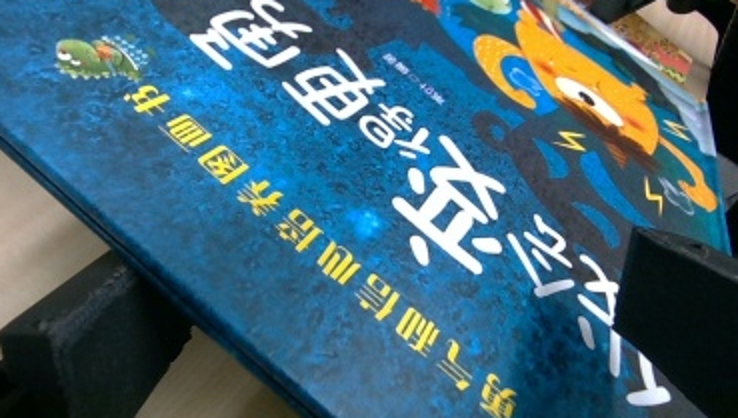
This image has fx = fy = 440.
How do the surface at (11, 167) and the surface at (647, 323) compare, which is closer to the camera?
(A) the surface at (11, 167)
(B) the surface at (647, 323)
(B) the surface at (647, 323)
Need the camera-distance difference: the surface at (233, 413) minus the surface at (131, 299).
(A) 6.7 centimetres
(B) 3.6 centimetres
(A) 6.7 centimetres
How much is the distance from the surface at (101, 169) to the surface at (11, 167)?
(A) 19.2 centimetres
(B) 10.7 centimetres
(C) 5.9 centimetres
(B) 10.7 centimetres
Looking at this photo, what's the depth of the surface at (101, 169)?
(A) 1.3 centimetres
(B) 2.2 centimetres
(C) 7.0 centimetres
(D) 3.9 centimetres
(C) 7.0 centimetres
